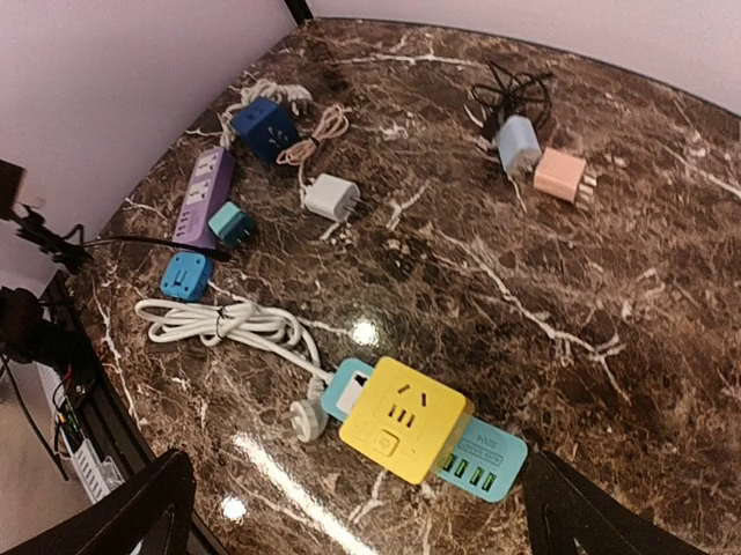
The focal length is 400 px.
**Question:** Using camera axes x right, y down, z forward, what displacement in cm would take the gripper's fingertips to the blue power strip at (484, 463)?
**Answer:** (8.5, 7.4, 14.9)

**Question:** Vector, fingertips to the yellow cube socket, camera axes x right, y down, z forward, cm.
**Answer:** (2.7, 3.0, 12.2)

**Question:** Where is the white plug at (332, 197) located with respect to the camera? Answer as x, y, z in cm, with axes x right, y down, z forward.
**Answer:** (-2.7, -8.3, 39.8)

